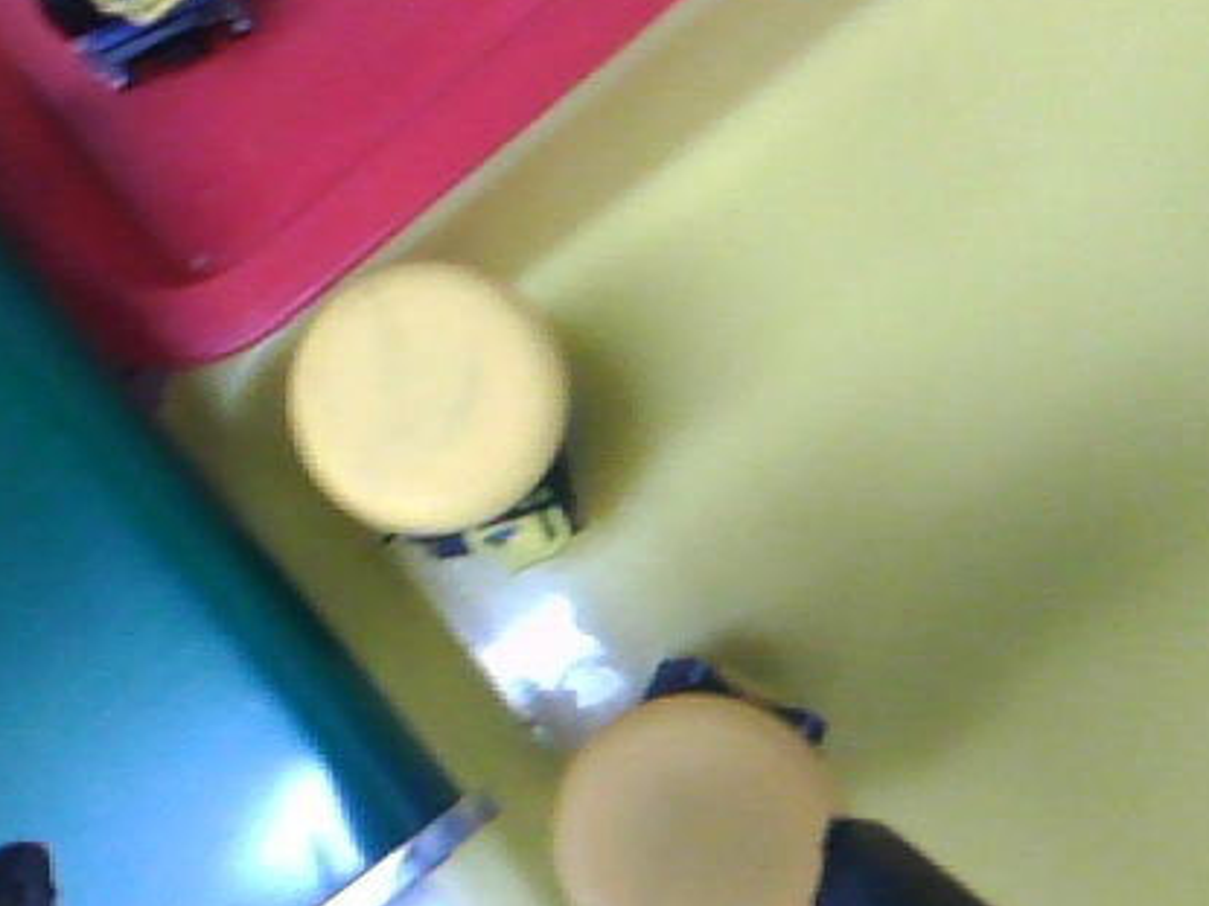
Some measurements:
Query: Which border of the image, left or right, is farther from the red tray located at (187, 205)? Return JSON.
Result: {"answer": "right"}
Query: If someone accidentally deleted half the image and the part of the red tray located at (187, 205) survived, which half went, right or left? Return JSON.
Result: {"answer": "right"}
